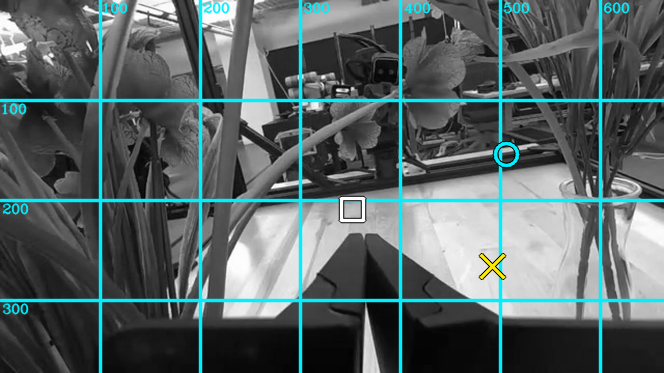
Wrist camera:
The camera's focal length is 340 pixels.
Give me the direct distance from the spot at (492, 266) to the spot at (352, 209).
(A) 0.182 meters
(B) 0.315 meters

(B)

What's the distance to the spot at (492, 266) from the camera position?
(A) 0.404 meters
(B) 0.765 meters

(A)

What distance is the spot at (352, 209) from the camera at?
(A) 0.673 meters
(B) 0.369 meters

(A)

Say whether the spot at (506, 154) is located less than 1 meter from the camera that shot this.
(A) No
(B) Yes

(B)

